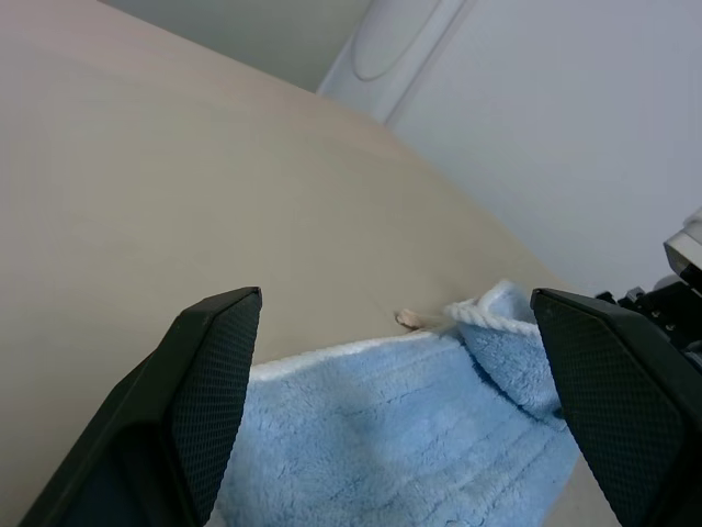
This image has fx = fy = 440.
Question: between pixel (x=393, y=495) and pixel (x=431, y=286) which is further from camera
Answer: pixel (x=431, y=286)

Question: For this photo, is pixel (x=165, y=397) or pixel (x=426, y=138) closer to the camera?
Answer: pixel (x=165, y=397)

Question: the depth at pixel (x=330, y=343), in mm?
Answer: 206

